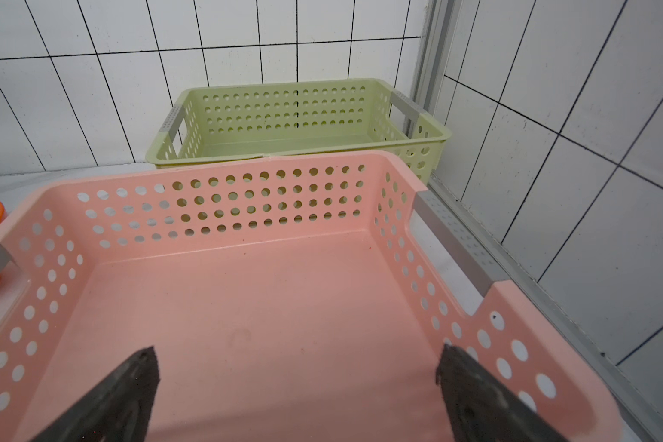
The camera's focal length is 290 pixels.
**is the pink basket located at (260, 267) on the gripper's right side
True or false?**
false

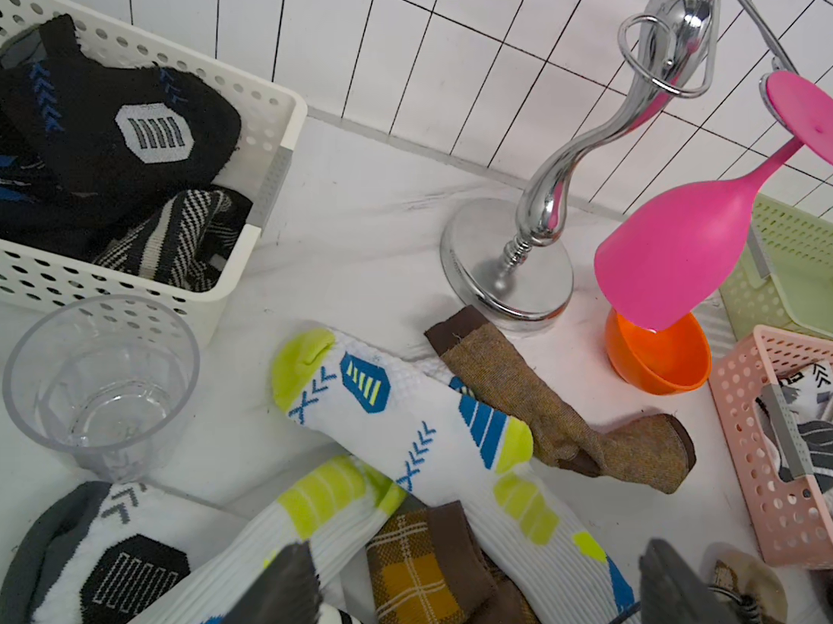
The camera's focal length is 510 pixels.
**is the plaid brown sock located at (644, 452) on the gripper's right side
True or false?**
true

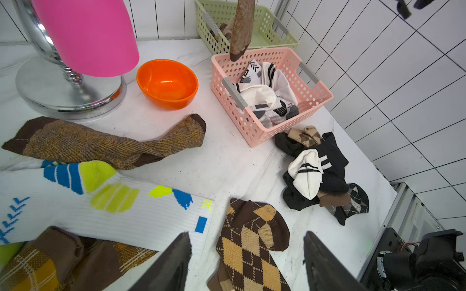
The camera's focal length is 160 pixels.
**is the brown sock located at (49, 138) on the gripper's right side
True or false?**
false

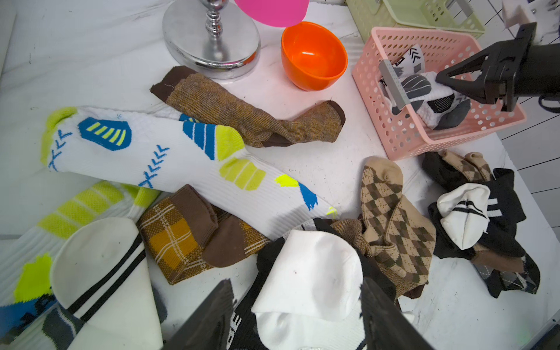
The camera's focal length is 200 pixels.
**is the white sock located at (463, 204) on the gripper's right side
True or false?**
true

